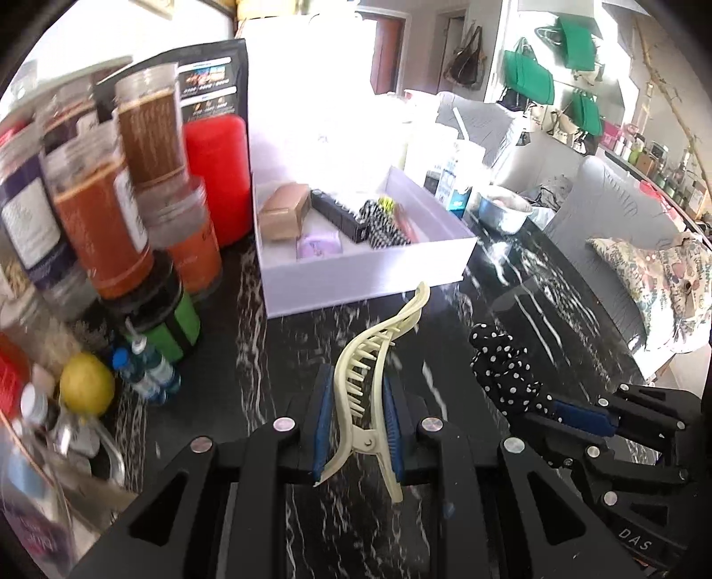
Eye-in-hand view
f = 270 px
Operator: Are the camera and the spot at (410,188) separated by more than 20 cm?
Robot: Yes
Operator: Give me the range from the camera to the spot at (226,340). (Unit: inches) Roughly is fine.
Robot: Approximately 9 in
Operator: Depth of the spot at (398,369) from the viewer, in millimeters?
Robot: Approximately 225 mm
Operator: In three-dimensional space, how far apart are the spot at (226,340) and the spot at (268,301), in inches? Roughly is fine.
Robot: Approximately 2 in
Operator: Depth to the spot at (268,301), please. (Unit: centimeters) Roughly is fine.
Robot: Approximately 23 cm
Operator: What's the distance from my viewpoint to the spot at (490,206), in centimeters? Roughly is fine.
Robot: Approximately 37 cm
